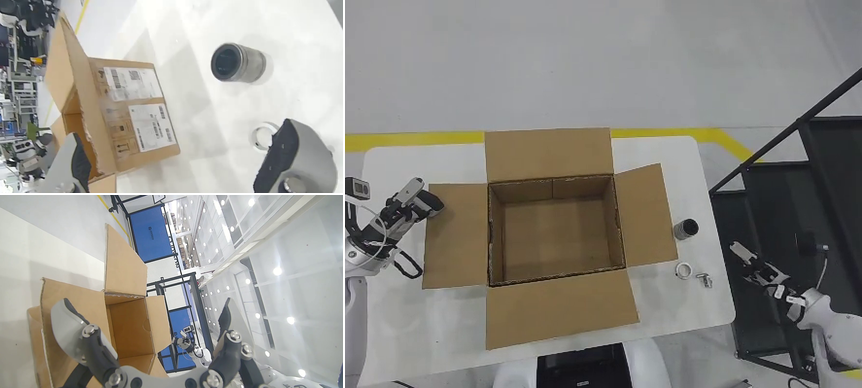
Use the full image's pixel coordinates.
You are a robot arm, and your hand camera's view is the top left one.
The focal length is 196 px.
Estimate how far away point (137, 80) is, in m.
0.44
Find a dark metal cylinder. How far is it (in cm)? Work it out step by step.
Location: (239, 62)
Edge pixels: (237, 81), (239, 45)
Apparent size = sqrt((239 - 237)**2 + (81 - 45)**2) = 36 px
Actual size ~ 4.7 cm
Depth = focal length * actual size / apparent size = 196 * 4.7 / 36 = 25.6 cm
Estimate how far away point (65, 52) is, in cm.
42.9
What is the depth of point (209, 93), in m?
0.38
